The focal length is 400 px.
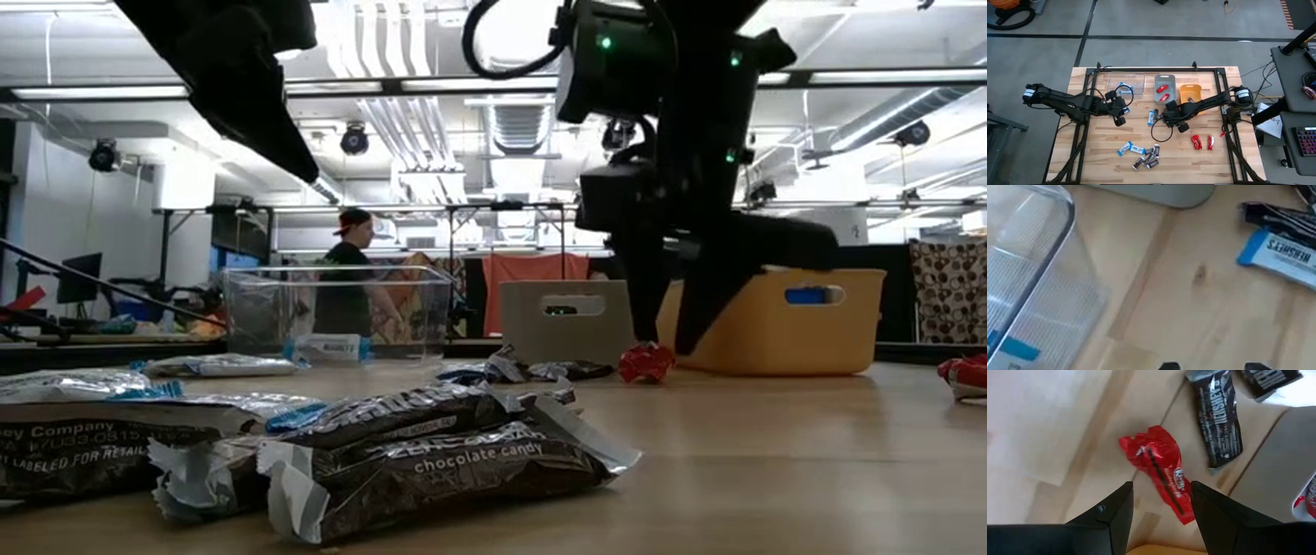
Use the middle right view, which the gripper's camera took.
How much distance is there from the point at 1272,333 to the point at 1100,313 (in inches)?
4.95

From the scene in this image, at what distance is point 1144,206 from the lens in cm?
33.9

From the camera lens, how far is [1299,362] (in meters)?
0.26

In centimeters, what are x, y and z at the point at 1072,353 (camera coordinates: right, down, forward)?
(-5.6, 5.5, 29.0)

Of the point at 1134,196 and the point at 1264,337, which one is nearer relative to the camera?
the point at 1264,337

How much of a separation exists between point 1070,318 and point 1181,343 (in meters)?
0.09

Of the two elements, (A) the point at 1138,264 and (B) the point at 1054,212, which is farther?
(B) the point at 1054,212

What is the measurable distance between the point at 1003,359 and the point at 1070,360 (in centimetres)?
4.5

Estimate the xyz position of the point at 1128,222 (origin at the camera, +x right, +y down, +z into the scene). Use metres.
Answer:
(-0.018, -0.044, 0.335)

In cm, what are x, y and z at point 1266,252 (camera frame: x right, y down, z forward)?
(8.2, -1.8, 28.5)

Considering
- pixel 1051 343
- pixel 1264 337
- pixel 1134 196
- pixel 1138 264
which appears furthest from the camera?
pixel 1134 196

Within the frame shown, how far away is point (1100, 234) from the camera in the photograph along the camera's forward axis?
1.100ft

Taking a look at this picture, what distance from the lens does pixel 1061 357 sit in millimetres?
290

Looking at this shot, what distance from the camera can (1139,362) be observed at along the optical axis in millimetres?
278

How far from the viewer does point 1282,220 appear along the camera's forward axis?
28.8cm

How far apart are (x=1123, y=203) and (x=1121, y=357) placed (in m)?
0.14

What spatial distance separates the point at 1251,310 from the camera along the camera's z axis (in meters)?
0.28

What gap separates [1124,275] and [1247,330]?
10.3 cm

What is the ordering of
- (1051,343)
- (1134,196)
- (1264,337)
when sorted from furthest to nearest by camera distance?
1. (1134,196)
2. (1051,343)
3. (1264,337)

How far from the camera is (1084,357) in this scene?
0.947 feet

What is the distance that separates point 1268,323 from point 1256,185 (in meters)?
0.12

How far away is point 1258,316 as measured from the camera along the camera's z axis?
0.904 ft

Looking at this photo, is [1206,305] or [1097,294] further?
[1097,294]
